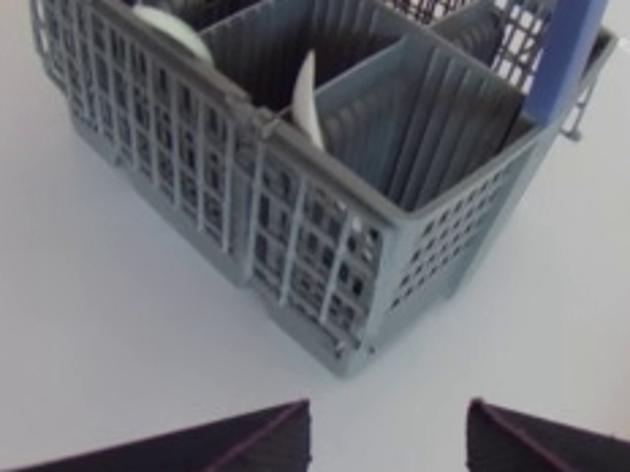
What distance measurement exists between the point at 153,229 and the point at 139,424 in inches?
3.82

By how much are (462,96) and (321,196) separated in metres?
0.07

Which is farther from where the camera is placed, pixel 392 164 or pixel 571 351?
pixel 571 351

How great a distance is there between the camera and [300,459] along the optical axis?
0.10 meters

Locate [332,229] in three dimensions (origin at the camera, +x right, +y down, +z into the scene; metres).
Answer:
(0.005, -0.002, 0.180)

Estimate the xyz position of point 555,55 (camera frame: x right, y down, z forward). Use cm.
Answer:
(7.0, -5.4, 16.8)

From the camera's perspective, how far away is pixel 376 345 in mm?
250

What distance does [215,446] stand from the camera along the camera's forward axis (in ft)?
0.24

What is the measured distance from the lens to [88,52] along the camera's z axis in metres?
0.24

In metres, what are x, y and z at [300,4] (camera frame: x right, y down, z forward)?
(-0.008, -0.093, 0.237)

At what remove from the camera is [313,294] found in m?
0.21

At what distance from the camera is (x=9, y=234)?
28.4 cm

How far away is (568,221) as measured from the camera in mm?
322

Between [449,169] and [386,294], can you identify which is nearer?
[386,294]

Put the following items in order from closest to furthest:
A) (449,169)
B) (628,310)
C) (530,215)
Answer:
(449,169) < (628,310) < (530,215)

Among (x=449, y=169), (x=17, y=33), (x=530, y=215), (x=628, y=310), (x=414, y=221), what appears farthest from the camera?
(x=17, y=33)

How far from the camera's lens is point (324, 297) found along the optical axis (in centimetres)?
20.5

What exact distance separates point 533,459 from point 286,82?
0.22 meters

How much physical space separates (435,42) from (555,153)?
0.18 m

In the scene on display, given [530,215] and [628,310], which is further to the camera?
[530,215]

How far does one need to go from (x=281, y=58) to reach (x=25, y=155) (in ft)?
0.53

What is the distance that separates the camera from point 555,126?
191 millimetres

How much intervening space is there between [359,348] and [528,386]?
9.4 centimetres
